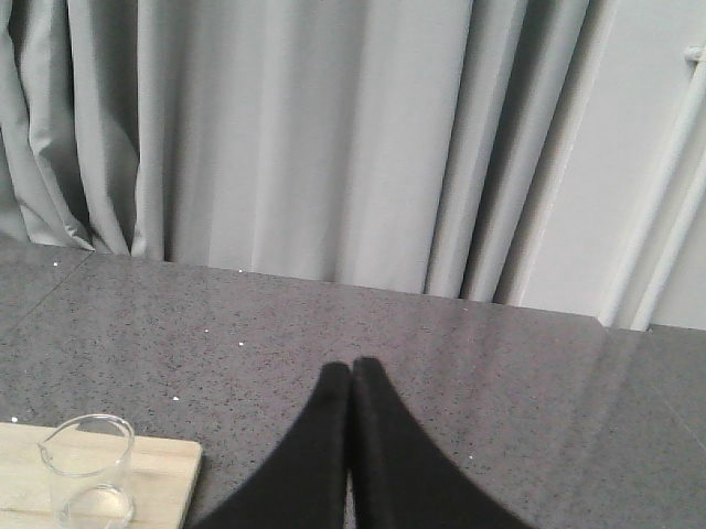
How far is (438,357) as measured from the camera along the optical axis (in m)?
0.594

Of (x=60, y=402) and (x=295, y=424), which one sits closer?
(x=295, y=424)

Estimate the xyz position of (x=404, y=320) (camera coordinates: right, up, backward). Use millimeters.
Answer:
(57, -82, -655)

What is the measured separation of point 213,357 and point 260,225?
206 mm

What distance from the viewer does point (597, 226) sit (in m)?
0.690

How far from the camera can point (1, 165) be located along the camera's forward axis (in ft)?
2.163

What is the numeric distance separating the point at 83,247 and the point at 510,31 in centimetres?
57.5

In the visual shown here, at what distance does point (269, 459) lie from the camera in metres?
0.078

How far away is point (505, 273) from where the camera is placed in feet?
2.445

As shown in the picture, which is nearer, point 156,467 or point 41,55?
point 156,467

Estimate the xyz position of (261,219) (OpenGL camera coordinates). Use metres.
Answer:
(-0.120, 0.042, -0.682)

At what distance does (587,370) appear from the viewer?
0.615 metres

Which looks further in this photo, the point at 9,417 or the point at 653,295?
the point at 653,295

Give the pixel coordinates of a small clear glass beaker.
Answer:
(92, 468)

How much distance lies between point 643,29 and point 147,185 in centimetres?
59.3

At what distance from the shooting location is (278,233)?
692 mm

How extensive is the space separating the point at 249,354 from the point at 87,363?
147 millimetres

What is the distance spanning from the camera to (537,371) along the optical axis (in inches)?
23.53
